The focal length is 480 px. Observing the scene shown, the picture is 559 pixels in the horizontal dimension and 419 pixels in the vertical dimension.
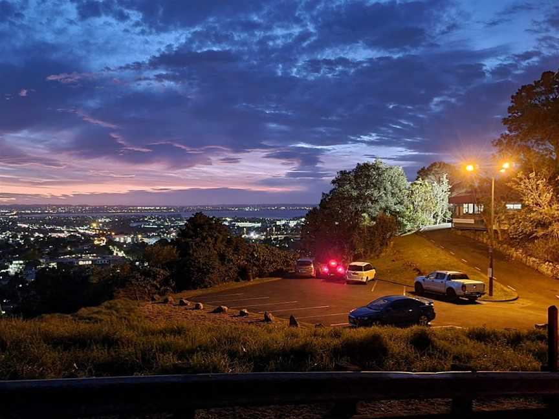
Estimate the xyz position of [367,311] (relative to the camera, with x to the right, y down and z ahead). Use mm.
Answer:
(3774, 4414, 20672)

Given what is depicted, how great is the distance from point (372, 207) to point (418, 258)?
15449mm

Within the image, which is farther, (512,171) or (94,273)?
(512,171)

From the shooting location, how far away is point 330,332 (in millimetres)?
12094

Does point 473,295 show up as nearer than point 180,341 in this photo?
No

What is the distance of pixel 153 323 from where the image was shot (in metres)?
12.9

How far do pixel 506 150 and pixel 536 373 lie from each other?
167 ft

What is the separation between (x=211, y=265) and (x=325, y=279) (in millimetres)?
8976

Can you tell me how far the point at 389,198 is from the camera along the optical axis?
5681 centimetres

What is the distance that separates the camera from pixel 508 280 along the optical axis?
3509 centimetres

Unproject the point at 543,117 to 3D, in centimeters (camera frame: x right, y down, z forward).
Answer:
(2534, -886, 4616)

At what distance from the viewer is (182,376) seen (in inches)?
165

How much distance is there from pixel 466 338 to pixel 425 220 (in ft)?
184

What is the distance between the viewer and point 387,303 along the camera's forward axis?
2103 centimetres

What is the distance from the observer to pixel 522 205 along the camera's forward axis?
48.1 metres

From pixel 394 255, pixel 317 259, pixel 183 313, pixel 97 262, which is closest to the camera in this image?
pixel 183 313

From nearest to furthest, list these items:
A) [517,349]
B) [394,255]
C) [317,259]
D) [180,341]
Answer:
[180,341], [517,349], [394,255], [317,259]

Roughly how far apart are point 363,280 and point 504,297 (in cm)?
946

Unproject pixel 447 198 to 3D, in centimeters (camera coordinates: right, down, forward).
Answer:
(2581, -174, 7381)

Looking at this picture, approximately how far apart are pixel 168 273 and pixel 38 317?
51.5ft

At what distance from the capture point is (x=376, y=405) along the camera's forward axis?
604 centimetres

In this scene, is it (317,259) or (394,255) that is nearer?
(394,255)

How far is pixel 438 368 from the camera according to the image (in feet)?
25.2
